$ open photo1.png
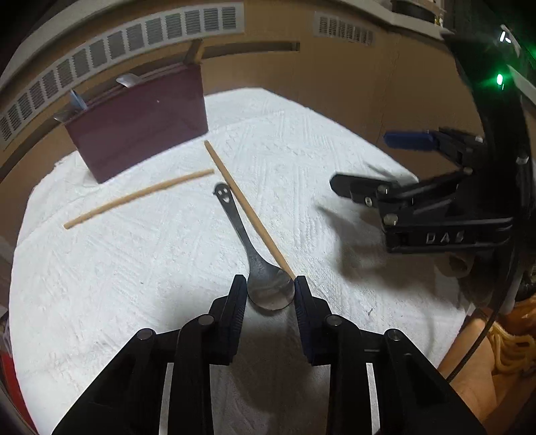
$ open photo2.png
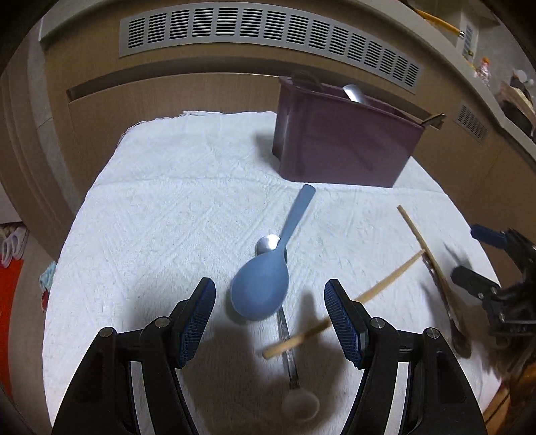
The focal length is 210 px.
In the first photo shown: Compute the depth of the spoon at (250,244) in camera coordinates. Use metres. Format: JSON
{"result_m": 0.155}
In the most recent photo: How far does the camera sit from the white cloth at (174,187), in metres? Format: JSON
{"result_m": 0.196}
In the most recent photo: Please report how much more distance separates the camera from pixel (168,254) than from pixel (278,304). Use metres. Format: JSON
{"result_m": 0.026}
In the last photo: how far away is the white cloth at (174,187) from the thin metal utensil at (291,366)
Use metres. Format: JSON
{"result_m": 0.192}
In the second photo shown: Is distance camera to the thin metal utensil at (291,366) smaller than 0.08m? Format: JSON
{"result": false}
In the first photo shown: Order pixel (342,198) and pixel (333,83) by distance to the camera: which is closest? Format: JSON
{"result": "pixel (342,198)"}
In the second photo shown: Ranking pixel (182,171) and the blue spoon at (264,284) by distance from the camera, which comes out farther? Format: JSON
{"result": "pixel (182,171)"}
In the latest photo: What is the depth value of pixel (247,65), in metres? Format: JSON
{"result_m": 0.266}
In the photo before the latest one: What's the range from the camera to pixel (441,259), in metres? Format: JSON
{"result_m": 0.143}
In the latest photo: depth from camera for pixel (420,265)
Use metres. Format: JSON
{"result_m": 0.177}
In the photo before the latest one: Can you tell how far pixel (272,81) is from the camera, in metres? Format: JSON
{"result_m": 0.413}
